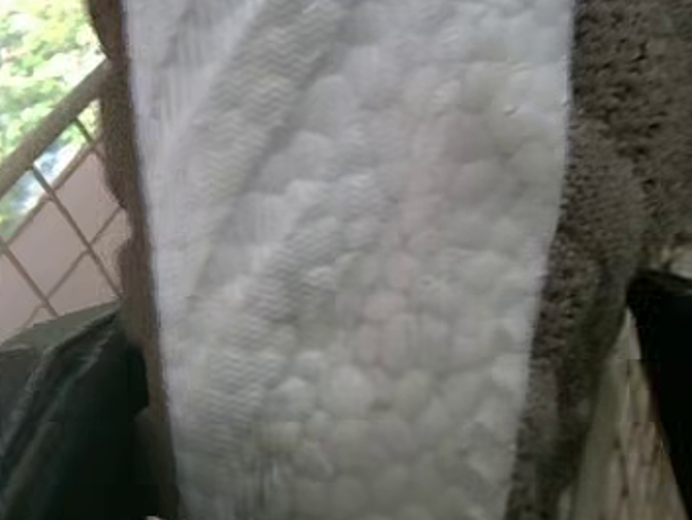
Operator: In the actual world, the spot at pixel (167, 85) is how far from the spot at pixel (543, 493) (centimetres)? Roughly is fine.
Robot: 5 centimetres
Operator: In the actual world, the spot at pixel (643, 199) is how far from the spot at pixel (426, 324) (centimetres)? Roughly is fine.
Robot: 3 centimetres
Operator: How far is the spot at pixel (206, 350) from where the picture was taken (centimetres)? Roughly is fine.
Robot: 7 centimetres
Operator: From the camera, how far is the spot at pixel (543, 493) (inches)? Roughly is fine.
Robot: 3 inches
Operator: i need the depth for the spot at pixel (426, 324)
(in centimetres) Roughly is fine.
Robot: 7 centimetres
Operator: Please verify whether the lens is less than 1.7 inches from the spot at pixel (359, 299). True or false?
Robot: False
